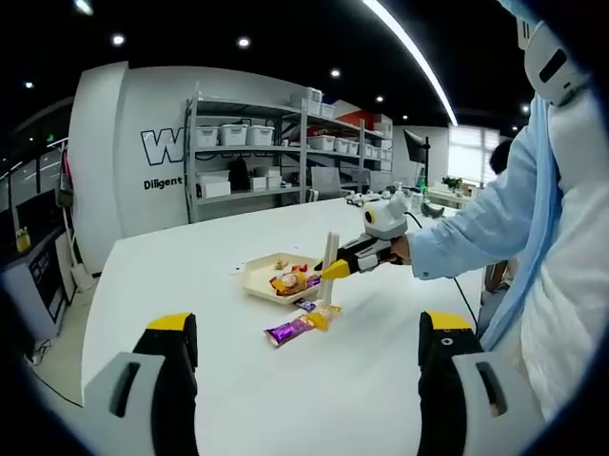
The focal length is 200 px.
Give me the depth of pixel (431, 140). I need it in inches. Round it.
About 194 inches.
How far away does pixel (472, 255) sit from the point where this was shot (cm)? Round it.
About 28 centimeters.
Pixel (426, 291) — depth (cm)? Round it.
About 44 centimeters.
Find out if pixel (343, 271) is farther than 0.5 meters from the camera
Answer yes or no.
No.
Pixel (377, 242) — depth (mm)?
About 350 millimeters.
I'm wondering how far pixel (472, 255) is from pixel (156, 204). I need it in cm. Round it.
About 281 centimeters.
